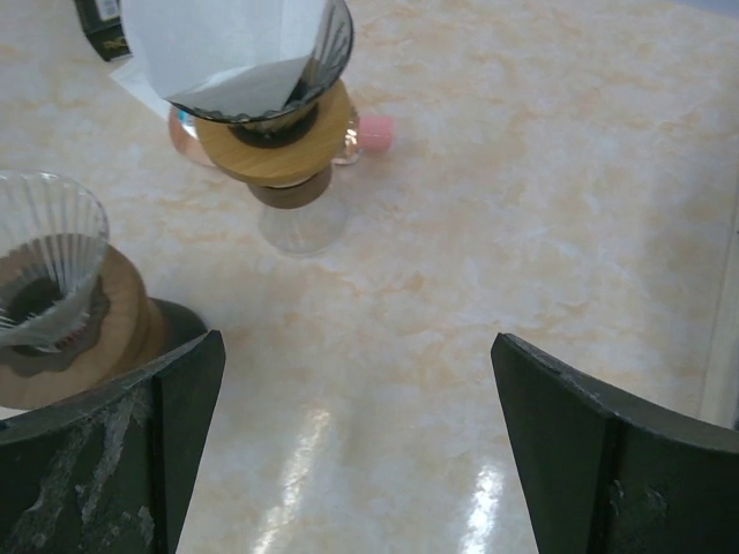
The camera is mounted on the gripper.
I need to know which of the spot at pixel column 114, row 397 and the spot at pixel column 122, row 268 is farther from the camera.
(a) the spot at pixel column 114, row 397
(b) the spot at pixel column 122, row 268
b
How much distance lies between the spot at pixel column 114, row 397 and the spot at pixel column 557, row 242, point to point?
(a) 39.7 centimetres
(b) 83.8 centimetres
a
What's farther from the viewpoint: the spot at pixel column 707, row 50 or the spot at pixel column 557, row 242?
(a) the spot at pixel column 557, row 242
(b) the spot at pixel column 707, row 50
b
